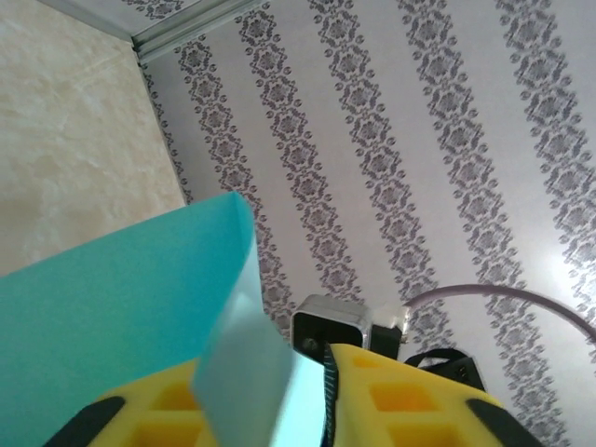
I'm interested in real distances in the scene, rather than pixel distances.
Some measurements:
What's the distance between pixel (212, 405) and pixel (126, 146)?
As the crow flies, pixel (212, 405) to pixel (126, 146) is 55.5cm.
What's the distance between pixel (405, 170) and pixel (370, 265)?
As the crow flies, pixel (405, 170) to pixel (370, 265) is 18.1cm.
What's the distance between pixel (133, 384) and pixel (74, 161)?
As the crow flies, pixel (133, 384) to pixel (74, 161) is 45.2cm.
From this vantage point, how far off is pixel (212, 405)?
From where the picture was taken, pixel (212, 405) is about 6.1cm away.
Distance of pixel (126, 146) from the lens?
The distance from the camera to pixel (126, 146) is 54.2cm.
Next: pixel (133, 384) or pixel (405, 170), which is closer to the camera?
Of pixel (133, 384) and pixel (405, 170), the lower depth value goes to pixel (133, 384).
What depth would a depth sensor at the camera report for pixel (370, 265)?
The distance between the lens and pixel (370, 265) is 67.2cm.
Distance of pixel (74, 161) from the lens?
The camera sees pixel (74, 161) at a depth of 44.0cm.
